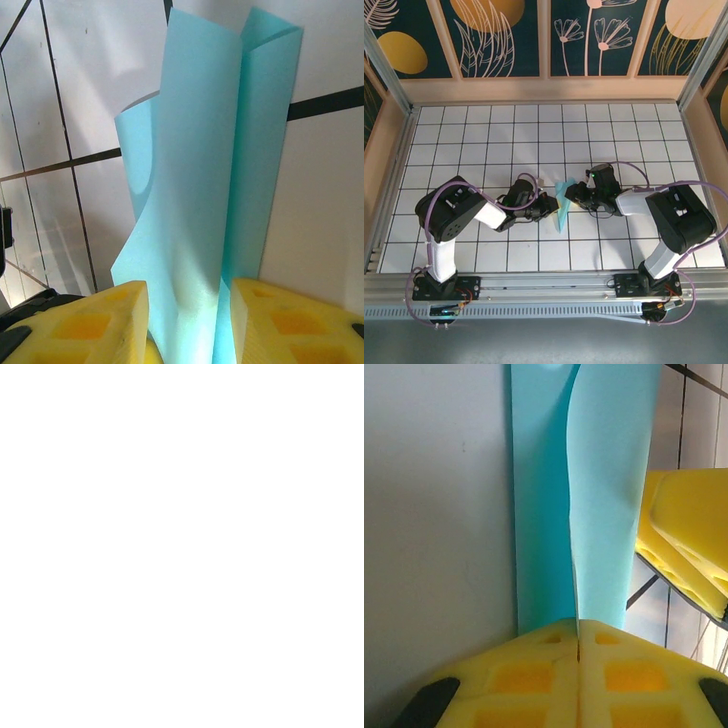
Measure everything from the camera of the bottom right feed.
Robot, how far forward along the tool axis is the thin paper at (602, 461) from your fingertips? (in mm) 25
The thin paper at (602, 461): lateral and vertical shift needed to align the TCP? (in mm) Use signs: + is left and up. [-7, +37]
